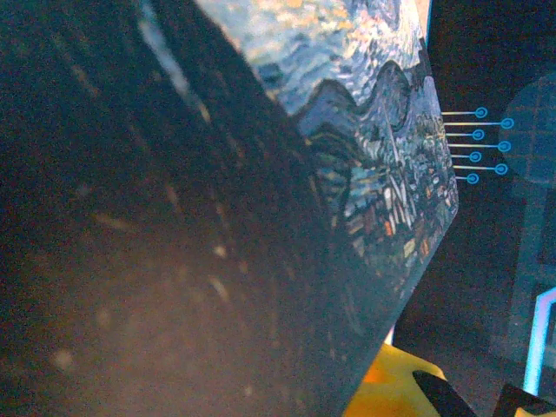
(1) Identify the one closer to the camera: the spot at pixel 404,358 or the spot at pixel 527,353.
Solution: spot at pixel 404,358
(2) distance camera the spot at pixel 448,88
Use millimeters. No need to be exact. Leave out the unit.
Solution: 587
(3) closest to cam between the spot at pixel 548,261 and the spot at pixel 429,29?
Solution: spot at pixel 548,261
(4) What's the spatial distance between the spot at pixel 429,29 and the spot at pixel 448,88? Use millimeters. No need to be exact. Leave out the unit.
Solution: 115
